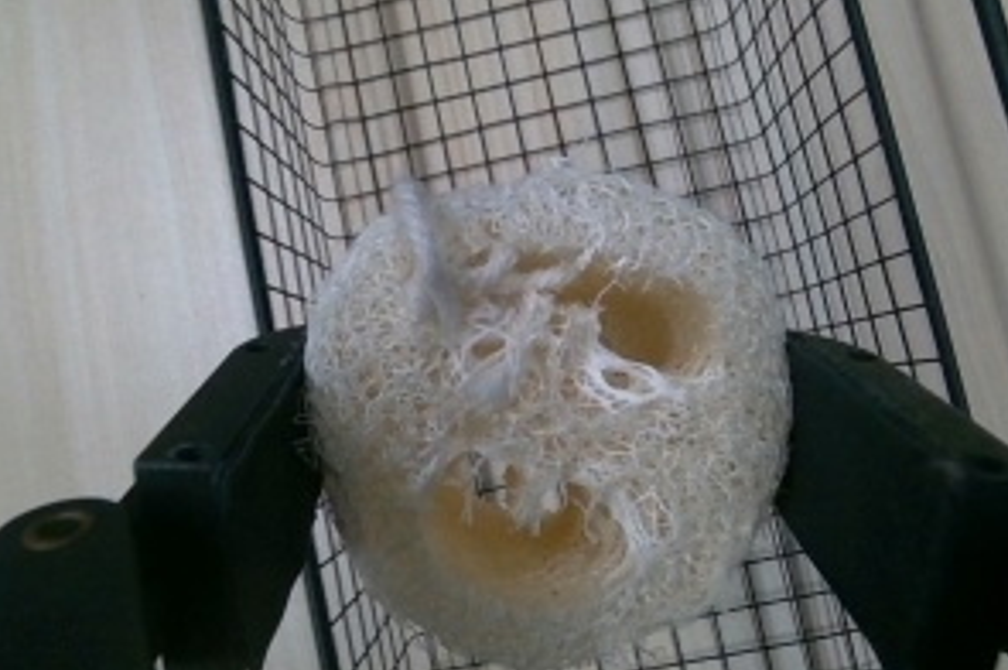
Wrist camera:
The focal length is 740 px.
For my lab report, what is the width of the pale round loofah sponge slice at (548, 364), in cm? 4.9 cm
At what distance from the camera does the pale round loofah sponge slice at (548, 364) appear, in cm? 7.3 cm
